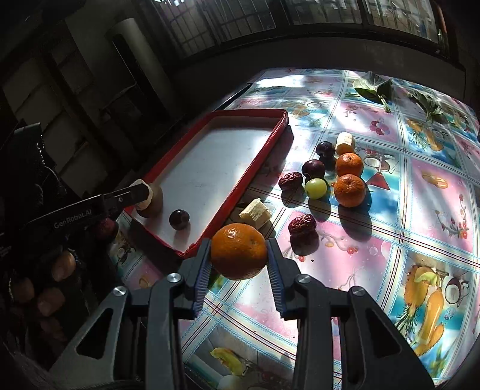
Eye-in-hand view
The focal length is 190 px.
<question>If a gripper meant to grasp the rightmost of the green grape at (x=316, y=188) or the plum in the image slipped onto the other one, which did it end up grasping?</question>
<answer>The plum.</answer>
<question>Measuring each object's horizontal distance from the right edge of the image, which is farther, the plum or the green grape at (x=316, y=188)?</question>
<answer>The plum.</answer>
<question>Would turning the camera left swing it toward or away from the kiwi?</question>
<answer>Toward.</answer>
